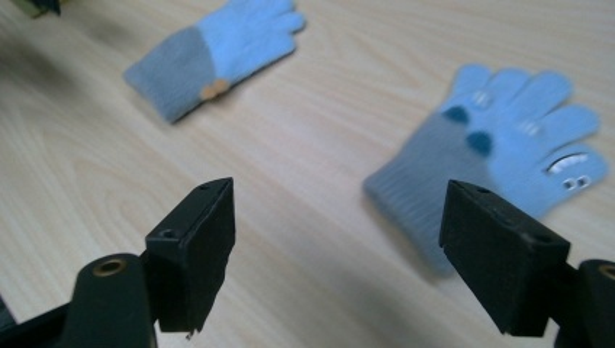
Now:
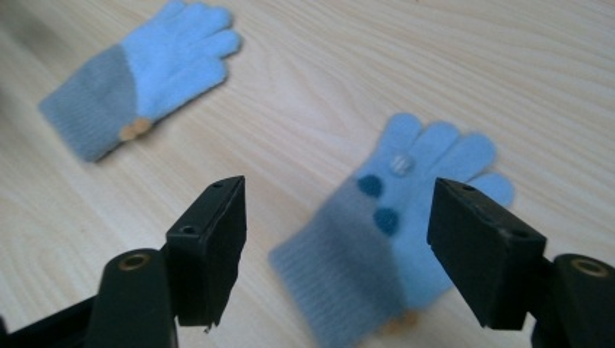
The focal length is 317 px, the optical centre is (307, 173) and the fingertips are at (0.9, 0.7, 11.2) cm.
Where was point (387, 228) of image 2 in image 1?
[484, 147]
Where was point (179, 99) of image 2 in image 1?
[253, 65]
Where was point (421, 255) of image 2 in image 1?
[521, 175]
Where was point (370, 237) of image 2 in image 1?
[463, 160]
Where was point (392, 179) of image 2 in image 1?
[475, 111]
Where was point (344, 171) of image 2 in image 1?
[421, 115]
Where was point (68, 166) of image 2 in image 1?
[146, 129]
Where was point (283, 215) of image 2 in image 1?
[367, 155]
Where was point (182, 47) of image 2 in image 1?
[251, 25]
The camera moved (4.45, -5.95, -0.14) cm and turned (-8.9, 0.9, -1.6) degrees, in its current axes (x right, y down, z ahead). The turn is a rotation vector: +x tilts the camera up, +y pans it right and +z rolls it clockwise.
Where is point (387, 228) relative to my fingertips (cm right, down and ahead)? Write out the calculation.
In image 1: (484, 147)
Lens distortion: small
With the camera's turn undone = (484, 147) rotated by (8.9, -0.9, 1.6) degrees = (483, 102)
Shift in y = 102 − 228 = -126 px
Pixels from centre = 102 − 173 = -71 px
Depth = (focal length × move down − pixels from centre × move ahead) ÷ shift = (317 × (-5.95) − (-71) × (-0.14)) ÷ (-126) = (-1886.15 − 9.94) ÷ (-126) = -1896.09 ÷ (-126) = 15.0 cm
Right of the camera = (x − centre x) × depth ÷ focal length = (387 − 307) × 15.0 ÷ 317 = 3.8 cm
Down from the camera = (y − centre y) × depth ÷ focal length = (228 − 173) × 15.0 ÷ 317 = 2.6 cm
Offset = (right, down, depth) − fingertips = (3.8, 2.6, 15.0) − (0.9, 0.7, 11.2) = (2.9, 1.9, 3.8) cm
Would closing now pinch that exact spot? no
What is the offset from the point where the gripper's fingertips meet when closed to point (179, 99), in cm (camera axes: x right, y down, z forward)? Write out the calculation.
In image 1: (253, 65)
Lens distortion: small
With the camera's turn undone = (253, 65) rotated by (8.9, -0.9, 1.6) degrees = (248, 4)
Shift in y = 4 − 99 = -95 px
Pixels from centre = 4 − 173 = -169 px
Depth = (focal length × move down − pixels from centre × move ahead) ÷ shift = (317 × (-5.95) − (-169) × (-0.14)) ÷ (-95) = (-1886.15 − 23.66) ÷ (-95) = -1909.81 ÷ (-95) = 20.1 cm
Right of the camera = (x − centre x) × depth ÷ focal length = (179 − 307) × 20.1 ÷ 317 = -8.1 cm
Down from the camera = (y − centre y) × depth ÷ focal length = (99 − 173) × 20.1 ÷ 317 = -4.7 cm
Offset = (right, down, depth) − fingertips = (-8.1, -4.7, 20.1) − (0.9, 0.7, 11.2) = (-9.0, -5.4, 8.9) cm
Would closing now pinch that exact spot? no
